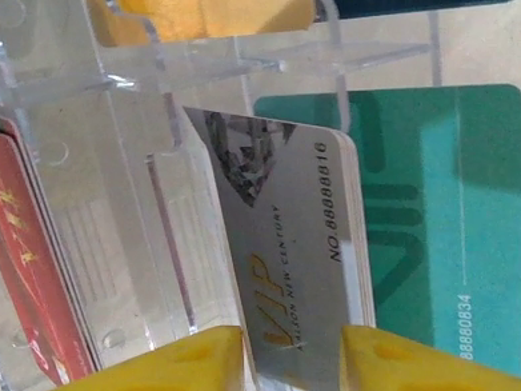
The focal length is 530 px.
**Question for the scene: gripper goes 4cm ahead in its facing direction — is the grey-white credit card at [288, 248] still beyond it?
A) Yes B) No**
B) No

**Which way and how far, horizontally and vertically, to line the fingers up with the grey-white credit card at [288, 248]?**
Left by 0.0cm, then up by 1.0cm.

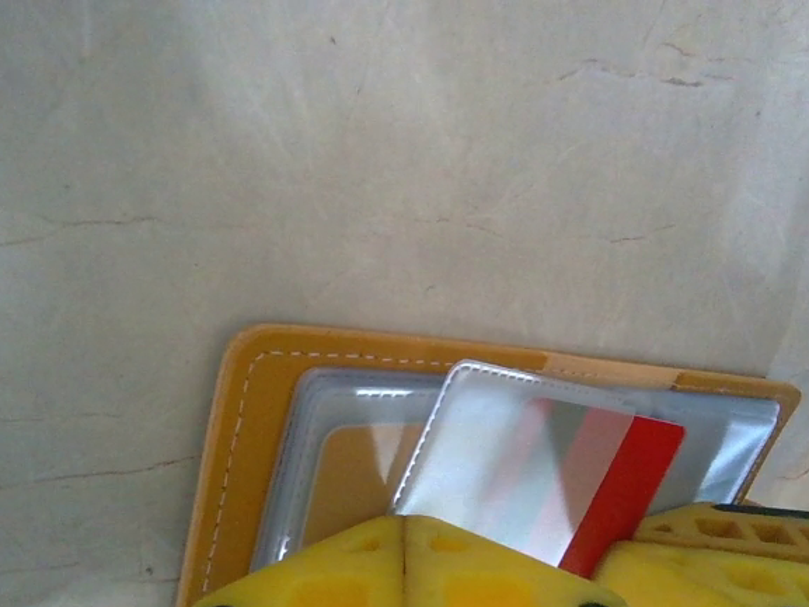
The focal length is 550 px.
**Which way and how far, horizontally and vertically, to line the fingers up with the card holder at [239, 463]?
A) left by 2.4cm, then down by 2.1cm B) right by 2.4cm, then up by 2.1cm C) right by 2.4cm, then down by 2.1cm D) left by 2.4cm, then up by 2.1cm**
D) left by 2.4cm, then up by 2.1cm

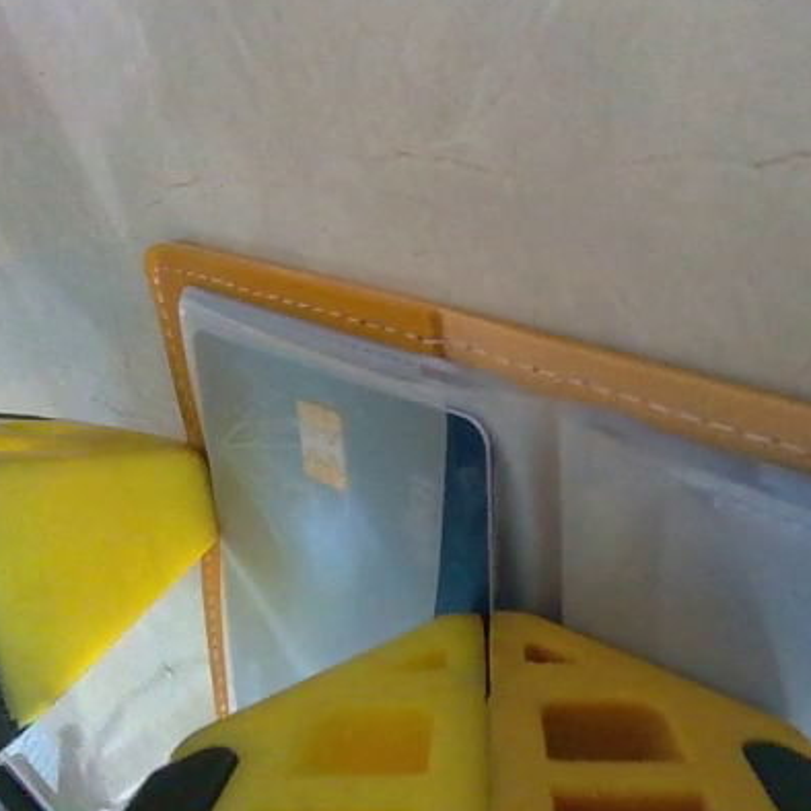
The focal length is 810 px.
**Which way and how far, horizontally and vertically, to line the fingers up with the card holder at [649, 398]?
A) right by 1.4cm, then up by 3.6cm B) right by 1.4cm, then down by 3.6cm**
A) right by 1.4cm, then up by 3.6cm

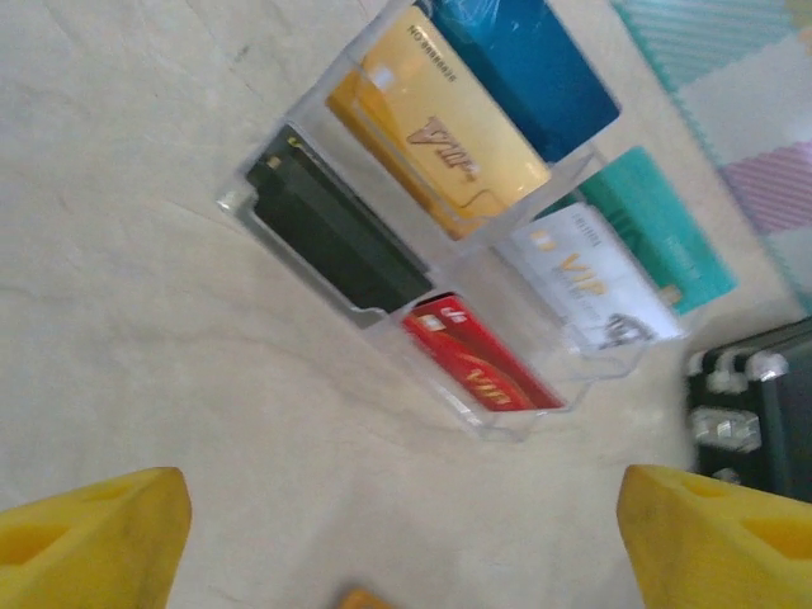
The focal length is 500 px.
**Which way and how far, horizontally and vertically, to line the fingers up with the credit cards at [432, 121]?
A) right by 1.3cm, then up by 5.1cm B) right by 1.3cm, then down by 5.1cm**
A) right by 1.3cm, then up by 5.1cm

